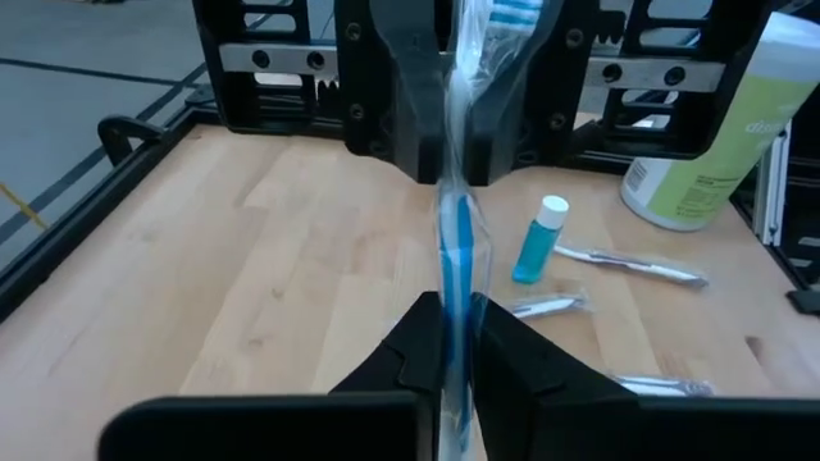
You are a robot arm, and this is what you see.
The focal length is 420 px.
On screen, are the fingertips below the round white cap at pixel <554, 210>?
Yes.
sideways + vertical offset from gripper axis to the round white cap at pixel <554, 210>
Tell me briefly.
Go 0.106 metres to the right and 0.044 metres down.
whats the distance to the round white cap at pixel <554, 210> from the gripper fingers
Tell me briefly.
Approximately 0.262 metres.
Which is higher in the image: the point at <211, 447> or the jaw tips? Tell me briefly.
The jaw tips are higher in the image.
